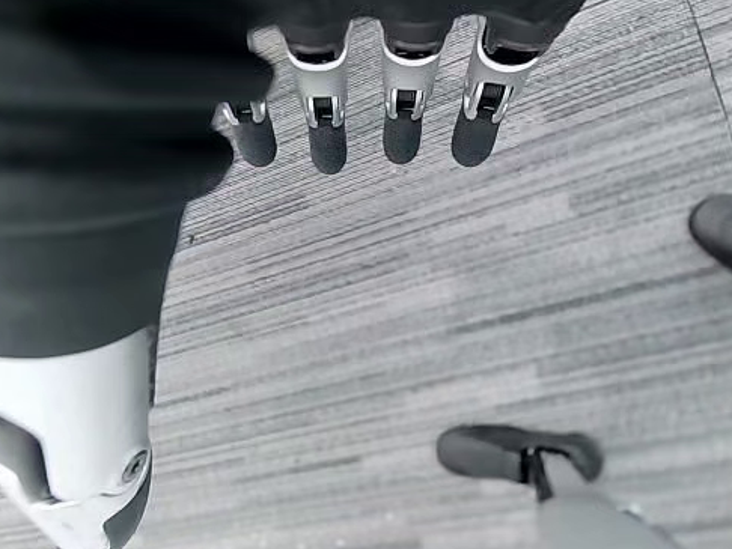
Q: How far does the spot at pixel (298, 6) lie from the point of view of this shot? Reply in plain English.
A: The depth of the spot at pixel (298, 6) is 6.2 cm.
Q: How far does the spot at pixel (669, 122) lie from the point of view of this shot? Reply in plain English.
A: The depth of the spot at pixel (669, 122) is 58.0 cm.
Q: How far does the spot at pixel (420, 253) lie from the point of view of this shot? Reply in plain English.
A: The depth of the spot at pixel (420, 253) is 62.4 cm.
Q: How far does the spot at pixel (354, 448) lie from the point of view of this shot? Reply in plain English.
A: The depth of the spot at pixel (354, 448) is 64.8 cm.
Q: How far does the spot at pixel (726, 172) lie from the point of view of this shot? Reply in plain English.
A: The depth of the spot at pixel (726, 172) is 57.4 cm.
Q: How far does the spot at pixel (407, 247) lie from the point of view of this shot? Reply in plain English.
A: The depth of the spot at pixel (407, 247) is 62.6 cm.
